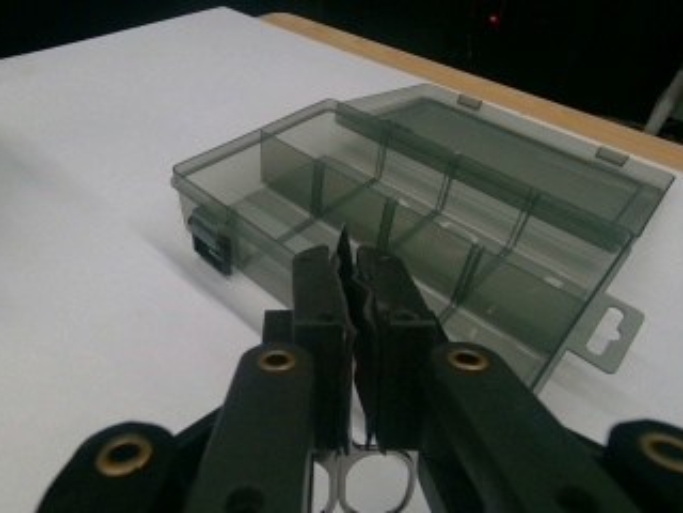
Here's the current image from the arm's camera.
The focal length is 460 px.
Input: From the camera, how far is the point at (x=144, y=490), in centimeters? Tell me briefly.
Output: 4.9 cm.
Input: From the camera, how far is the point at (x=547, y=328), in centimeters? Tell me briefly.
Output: 21.1 cm.
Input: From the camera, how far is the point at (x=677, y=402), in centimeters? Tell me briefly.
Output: 21.4 cm.
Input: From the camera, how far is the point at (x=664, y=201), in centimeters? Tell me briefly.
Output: 33.3 cm.
